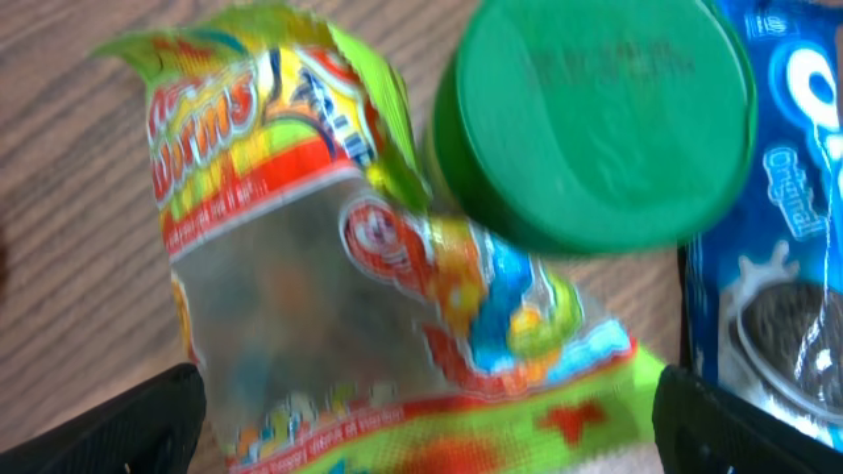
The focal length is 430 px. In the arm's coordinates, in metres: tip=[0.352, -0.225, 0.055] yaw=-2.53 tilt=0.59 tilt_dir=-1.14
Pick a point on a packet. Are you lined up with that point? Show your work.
Packet: pixel (390, 340)
Where the gripper would land: (411, 375)
Gap right in the image ≈ -0.006 m
Gap up in the image ≈ 0.009 m
Image right, in the arm's axes = (cos(yaw), sin(yaw)) = (cos(-2.53), sin(-2.53)) = (-0.819, -0.574)
Image up, in the arm's axes = (-sin(yaw), cos(yaw)) = (0.574, -0.819)
Move = gap right * image right + gap up * image up = -0.006 * (-0.819, -0.574) + 0.009 * (0.574, -0.819) = (0.010, -0.004) m
Goal = tip + move = (0.352, -0.225) + (0.010, -0.004) = (0.362, -0.229) m
Distance to move = sqrt(0.010^2 + (-0.004)^2) = 0.011 m
Lined up (within 0.02 m)? 0.011 < 0.02, so yes
